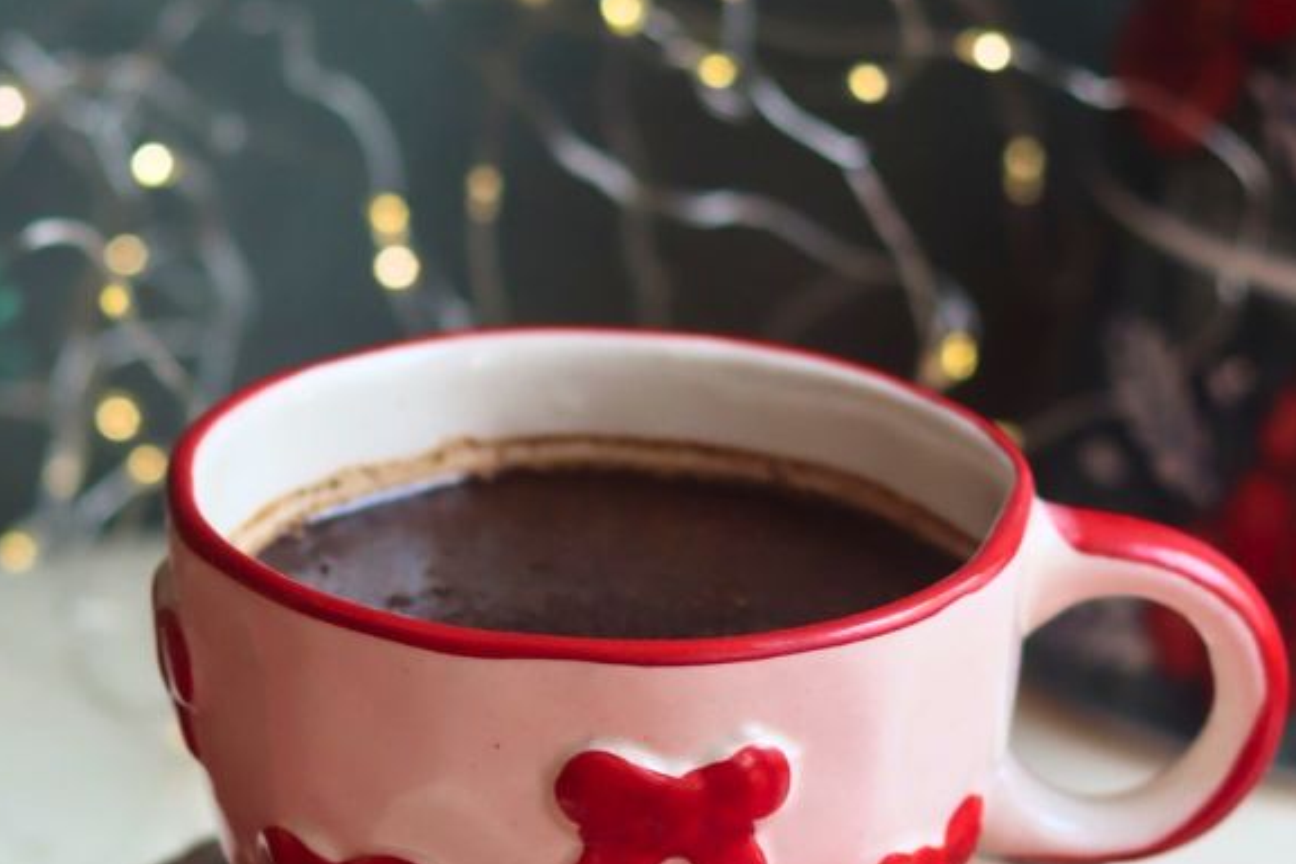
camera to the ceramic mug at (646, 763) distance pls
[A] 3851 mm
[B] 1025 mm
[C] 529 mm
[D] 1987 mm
C
